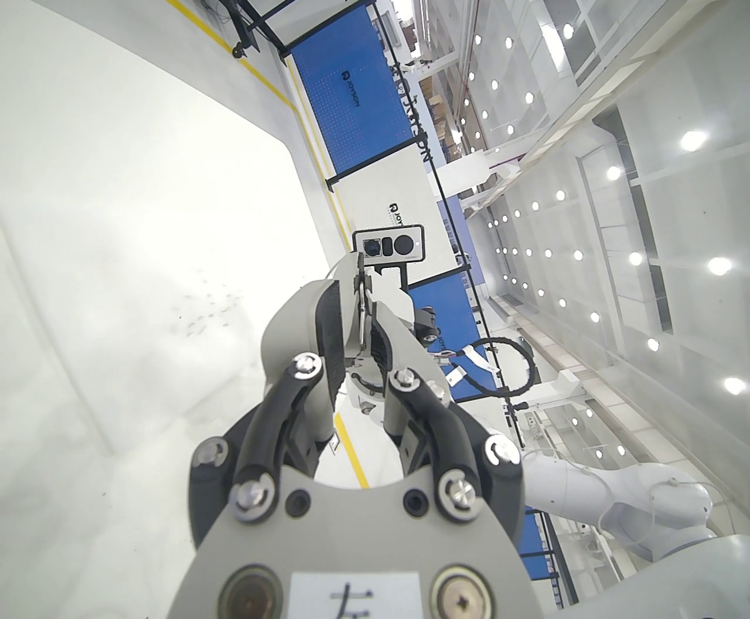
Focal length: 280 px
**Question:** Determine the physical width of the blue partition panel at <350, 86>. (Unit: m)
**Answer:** approx. 0.861 m

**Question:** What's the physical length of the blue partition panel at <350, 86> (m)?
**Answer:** approx. 1.365 m

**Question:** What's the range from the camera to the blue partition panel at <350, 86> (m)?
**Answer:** approx. 2.758 m

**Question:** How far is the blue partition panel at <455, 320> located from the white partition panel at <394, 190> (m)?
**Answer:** approx. 1.561 m

